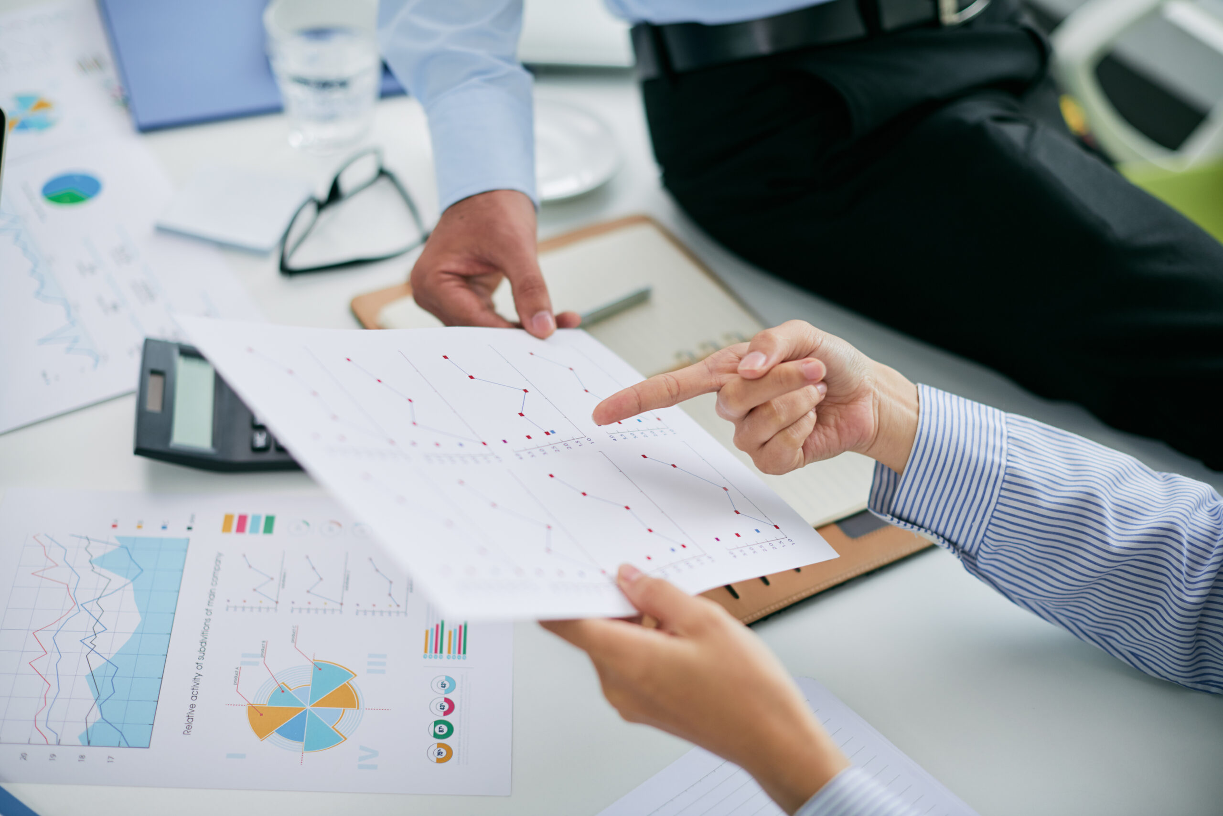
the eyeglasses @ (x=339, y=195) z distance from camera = 67.8 centimeters
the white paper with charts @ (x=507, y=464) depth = 42.5 centimeters
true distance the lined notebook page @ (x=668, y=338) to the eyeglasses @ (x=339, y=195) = 25.2 centimeters
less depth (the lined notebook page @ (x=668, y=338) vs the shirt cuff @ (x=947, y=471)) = the shirt cuff
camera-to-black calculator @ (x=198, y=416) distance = 52.0 centimeters
